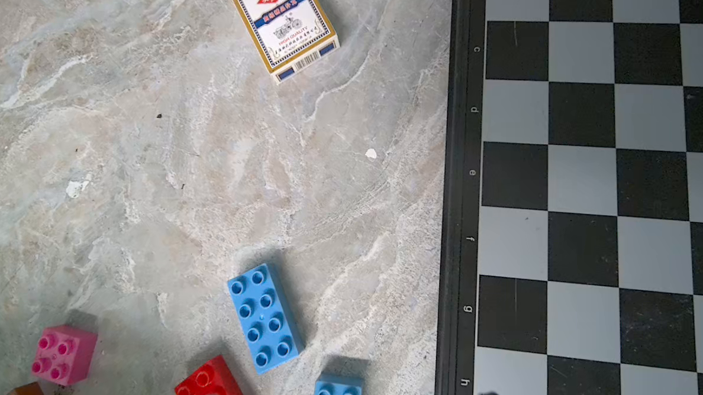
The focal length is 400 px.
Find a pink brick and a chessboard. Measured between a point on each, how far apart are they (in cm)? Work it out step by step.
Pink brick: at (64, 352), depth ≈ 28.8 cm
Chessboard: at (605, 305), depth ≈ 23.2 cm
Gap in the image plane ≈ 35.6 cm
Depth gap = 28.8 − 23.2 = 5.6 cm
Total distance = √(gap in the image plane² + depth gap²) = √(35.6² + 5.6²) = 36.0 cm
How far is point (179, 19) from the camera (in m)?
0.336
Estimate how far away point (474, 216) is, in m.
0.247
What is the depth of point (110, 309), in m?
0.308
